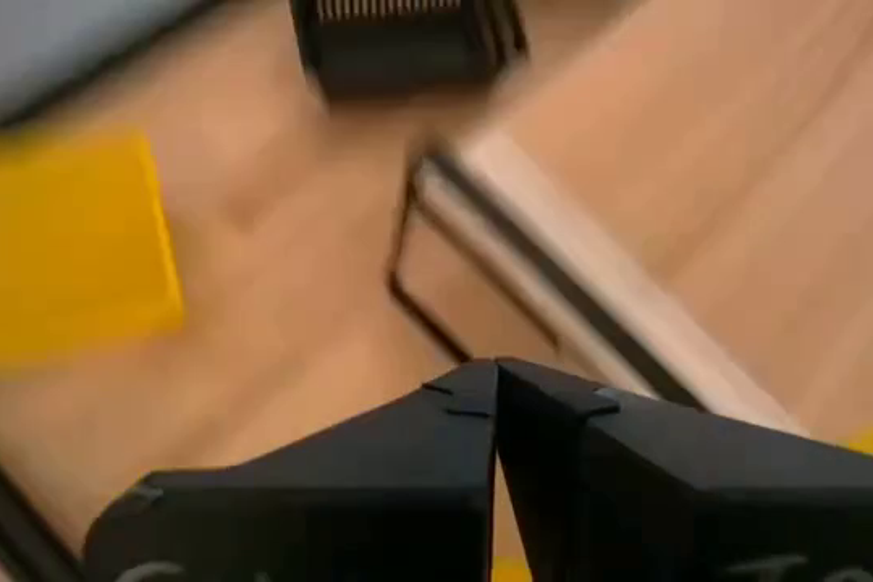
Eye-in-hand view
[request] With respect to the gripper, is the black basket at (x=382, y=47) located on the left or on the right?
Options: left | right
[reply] left
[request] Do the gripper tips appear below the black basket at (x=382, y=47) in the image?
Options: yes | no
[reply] yes
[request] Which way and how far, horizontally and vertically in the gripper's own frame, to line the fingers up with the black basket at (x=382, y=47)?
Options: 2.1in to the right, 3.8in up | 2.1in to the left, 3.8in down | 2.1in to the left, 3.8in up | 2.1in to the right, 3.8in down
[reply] 2.1in to the left, 3.8in up
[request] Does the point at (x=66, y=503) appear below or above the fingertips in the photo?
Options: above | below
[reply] below
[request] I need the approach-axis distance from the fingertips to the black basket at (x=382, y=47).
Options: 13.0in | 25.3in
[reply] 13.0in
